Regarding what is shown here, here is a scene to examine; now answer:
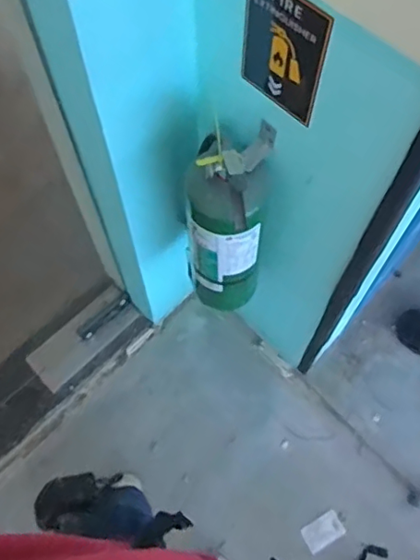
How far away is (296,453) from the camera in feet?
4.733

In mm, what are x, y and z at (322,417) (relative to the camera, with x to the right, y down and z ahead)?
(287, 339, 1468)

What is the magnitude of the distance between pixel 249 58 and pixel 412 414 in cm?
105.5

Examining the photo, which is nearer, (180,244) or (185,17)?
(185,17)

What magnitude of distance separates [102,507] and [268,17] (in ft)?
2.086

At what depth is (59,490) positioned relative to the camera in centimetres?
76.2

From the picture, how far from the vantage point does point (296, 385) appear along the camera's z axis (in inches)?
58.72

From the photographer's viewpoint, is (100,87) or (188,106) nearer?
(100,87)

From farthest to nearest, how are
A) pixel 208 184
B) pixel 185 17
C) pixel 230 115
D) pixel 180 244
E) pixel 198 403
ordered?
pixel 198 403 > pixel 180 244 > pixel 230 115 > pixel 208 184 > pixel 185 17

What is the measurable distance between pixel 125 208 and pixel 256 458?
2.399 ft

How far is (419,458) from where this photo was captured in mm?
1376

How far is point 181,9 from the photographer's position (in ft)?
2.415

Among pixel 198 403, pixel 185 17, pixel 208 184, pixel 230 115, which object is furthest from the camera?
pixel 198 403

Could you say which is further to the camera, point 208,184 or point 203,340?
point 203,340

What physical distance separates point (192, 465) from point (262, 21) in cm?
109.1

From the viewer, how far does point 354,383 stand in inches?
58.22

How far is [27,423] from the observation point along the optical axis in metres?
1.462

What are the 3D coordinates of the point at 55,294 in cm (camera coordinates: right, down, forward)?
(-39.6, 3.0, 151.8)

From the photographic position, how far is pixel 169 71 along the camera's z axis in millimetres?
821

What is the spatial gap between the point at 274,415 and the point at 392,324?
0.399m

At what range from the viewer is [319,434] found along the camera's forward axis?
1.453 m

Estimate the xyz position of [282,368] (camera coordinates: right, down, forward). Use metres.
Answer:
(0.190, 0.223, 1.499)

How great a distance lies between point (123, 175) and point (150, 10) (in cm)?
32.9
